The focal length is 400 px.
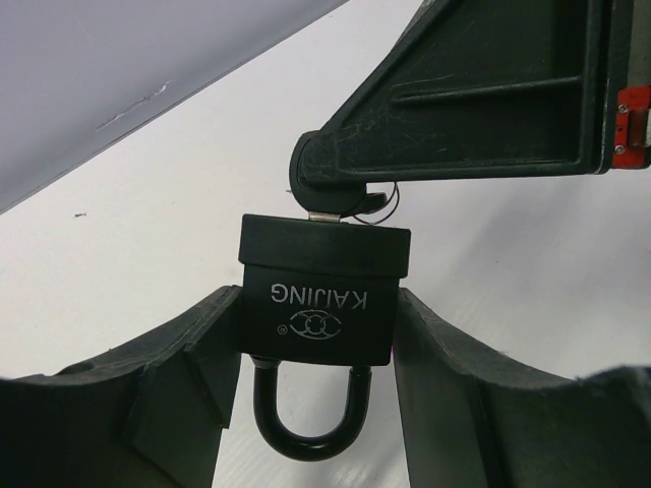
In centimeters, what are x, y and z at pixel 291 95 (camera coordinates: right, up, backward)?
(-4.5, 17.9, -46.4)

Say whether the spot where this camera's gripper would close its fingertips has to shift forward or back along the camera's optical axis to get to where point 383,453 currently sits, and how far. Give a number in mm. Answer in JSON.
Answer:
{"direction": "forward", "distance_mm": 86}

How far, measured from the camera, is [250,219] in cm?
13.3

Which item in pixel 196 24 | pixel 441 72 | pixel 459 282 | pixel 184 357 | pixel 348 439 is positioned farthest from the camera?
pixel 196 24

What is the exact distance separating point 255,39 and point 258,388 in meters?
0.549

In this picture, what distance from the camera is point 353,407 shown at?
14.1 centimetres

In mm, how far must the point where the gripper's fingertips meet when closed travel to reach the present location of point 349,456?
141

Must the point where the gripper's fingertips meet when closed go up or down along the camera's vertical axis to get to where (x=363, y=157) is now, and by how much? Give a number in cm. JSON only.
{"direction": "up", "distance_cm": 4.4}

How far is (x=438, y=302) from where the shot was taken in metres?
0.290

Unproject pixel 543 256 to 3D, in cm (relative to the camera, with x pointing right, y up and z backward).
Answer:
(16.3, -0.7, -30.2)

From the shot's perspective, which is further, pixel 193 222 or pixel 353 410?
pixel 193 222

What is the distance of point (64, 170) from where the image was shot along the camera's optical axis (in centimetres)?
43.5

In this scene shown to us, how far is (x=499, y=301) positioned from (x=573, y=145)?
0.644 feet

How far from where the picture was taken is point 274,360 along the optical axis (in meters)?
0.140

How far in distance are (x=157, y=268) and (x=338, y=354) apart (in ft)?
0.835

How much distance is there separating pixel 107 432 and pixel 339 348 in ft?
0.270

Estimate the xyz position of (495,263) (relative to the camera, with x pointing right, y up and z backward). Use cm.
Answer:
(12.7, -1.2, -30.3)

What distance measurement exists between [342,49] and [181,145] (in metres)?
0.243

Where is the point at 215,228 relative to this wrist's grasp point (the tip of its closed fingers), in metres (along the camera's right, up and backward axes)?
(-0.098, 0.034, -0.207)

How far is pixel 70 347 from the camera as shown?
0.302 meters

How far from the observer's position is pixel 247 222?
0.437 ft

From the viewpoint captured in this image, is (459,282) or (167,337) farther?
(459,282)

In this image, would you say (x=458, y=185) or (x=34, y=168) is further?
(x=34, y=168)

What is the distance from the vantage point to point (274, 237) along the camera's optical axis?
13.2 centimetres

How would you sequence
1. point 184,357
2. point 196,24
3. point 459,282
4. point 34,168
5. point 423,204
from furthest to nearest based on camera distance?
point 196,24, point 34,168, point 423,204, point 459,282, point 184,357

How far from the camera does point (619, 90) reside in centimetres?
9.6

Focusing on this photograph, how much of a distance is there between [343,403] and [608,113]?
0.216 metres
